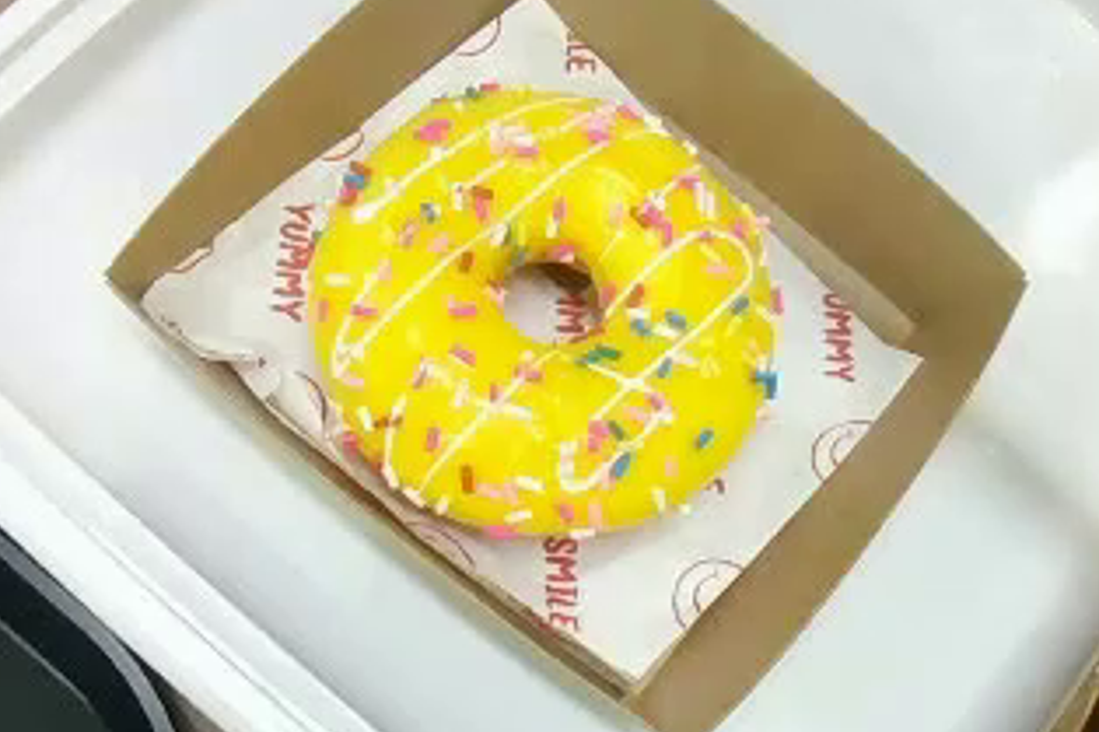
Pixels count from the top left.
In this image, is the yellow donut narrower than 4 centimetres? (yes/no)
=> No.
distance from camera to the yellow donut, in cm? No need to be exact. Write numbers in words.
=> Twenty-two centimetres.
